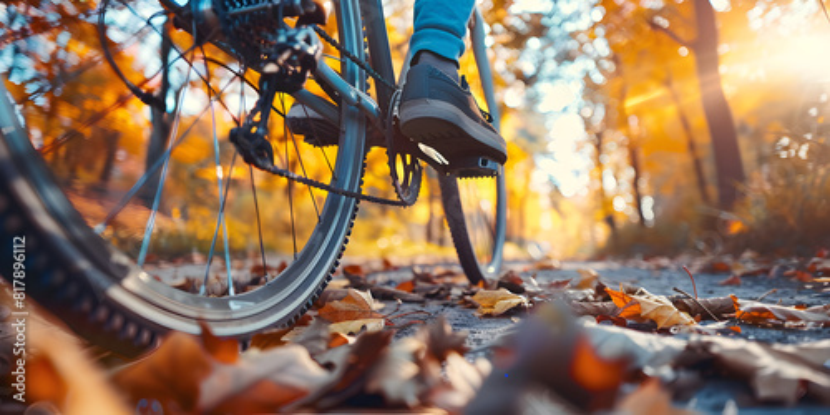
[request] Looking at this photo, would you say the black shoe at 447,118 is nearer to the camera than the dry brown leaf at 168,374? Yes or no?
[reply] No.
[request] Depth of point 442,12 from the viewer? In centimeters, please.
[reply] 100.7 centimeters.
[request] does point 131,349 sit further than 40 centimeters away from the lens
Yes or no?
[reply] Yes.
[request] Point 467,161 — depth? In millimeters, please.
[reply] 1075 millimeters.
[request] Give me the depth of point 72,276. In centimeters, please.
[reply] 51.1 centimeters.
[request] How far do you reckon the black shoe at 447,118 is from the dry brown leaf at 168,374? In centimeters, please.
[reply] 60.0 centimeters.
